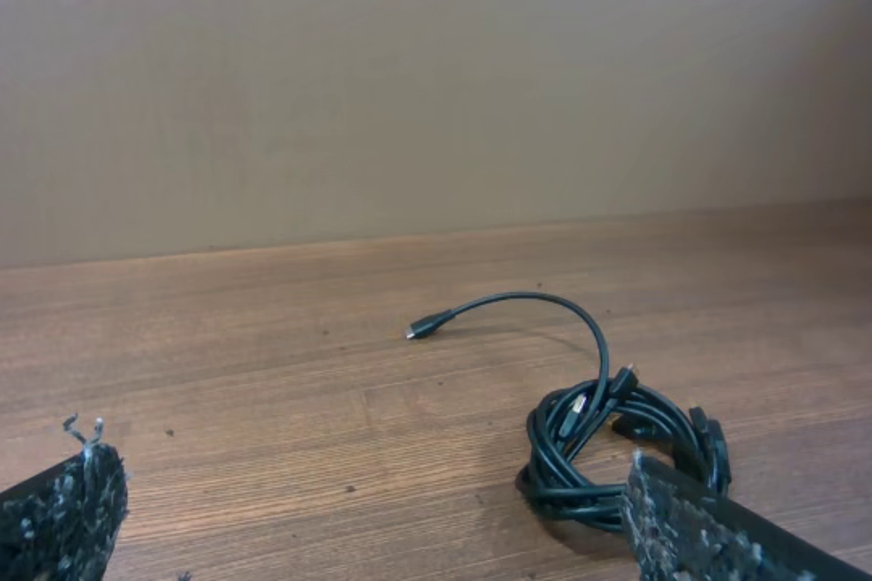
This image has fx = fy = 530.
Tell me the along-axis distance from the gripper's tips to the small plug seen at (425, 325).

That'd be 32.4 cm.

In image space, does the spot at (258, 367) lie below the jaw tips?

No.

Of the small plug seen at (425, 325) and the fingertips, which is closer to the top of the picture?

The small plug seen at (425, 325) is nearer the top of the picture than the fingertips.

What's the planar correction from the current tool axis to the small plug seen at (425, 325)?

Shift 3.7 cm to the right and 15.3 cm down.

